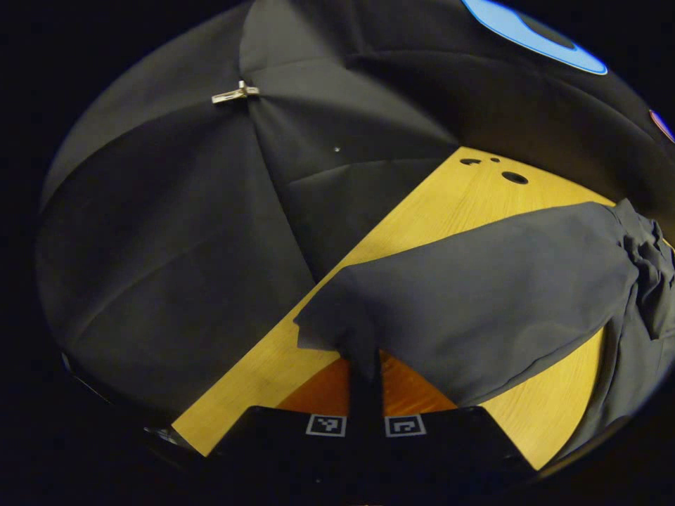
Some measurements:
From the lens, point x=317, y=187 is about 0.510 m away.
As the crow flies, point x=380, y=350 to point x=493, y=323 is 0.092 m.
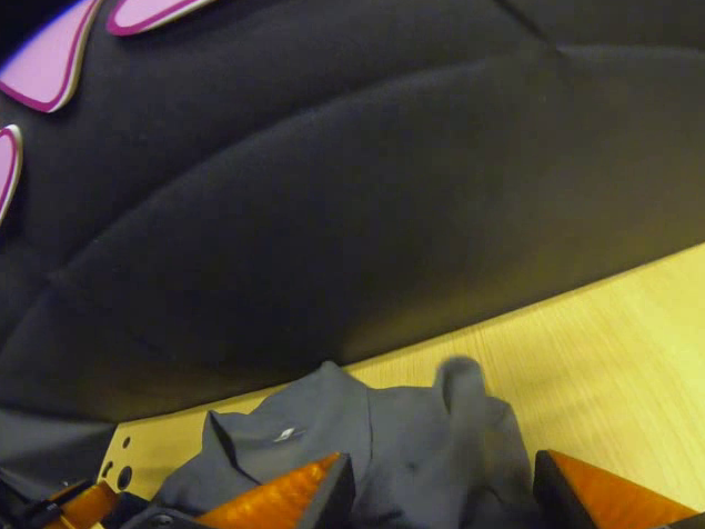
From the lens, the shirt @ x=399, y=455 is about 0.218 m away.
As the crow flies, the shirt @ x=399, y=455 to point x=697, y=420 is 0.209 m.
